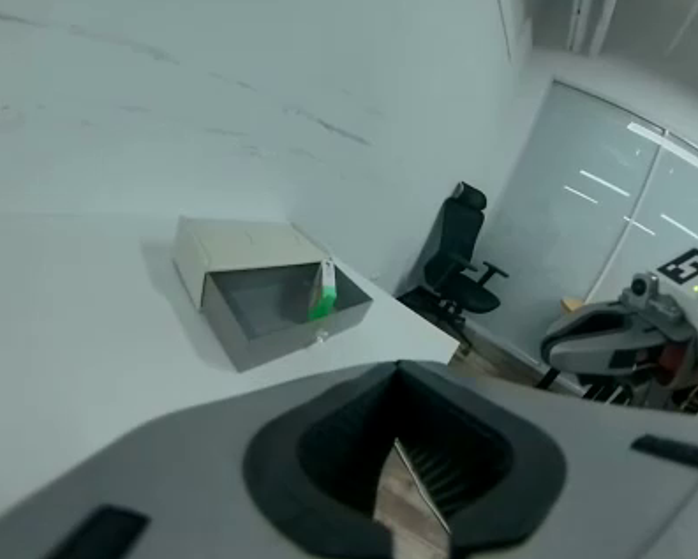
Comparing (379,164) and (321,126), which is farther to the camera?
(379,164)

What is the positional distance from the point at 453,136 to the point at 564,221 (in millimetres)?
1295

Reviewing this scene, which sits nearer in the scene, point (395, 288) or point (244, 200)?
point (244, 200)

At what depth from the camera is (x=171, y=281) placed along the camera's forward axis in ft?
1.201

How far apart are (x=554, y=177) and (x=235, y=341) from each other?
7.962 feet

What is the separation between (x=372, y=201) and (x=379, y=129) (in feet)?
1.030

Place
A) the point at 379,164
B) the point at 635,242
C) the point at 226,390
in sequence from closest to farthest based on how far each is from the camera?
1. the point at 226,390
2. the point at 379,164
3. the point at 635,242

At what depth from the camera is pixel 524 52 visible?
1350mm

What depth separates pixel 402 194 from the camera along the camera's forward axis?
1.230 metres

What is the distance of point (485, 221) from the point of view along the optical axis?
2.104m

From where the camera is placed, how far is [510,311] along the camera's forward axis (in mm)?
2106

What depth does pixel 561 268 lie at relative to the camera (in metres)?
1.781

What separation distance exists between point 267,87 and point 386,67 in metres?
0.427

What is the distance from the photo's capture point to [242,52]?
1.267 feet

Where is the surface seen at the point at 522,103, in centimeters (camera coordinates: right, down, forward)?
(145.8, -149.2, 164.4)

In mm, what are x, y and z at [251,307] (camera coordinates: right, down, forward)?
(-144, 43, 393)

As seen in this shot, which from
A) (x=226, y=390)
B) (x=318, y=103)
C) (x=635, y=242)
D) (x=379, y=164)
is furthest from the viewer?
(x=635, y=242)

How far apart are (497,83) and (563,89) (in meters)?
0.837

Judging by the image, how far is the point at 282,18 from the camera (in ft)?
1.252

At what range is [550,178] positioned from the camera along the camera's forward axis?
1686 millimetres

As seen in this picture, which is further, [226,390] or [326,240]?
[326,240]

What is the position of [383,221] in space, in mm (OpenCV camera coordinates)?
(160, -275, 1229)

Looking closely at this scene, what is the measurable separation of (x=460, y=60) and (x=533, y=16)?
138.5 centimetres
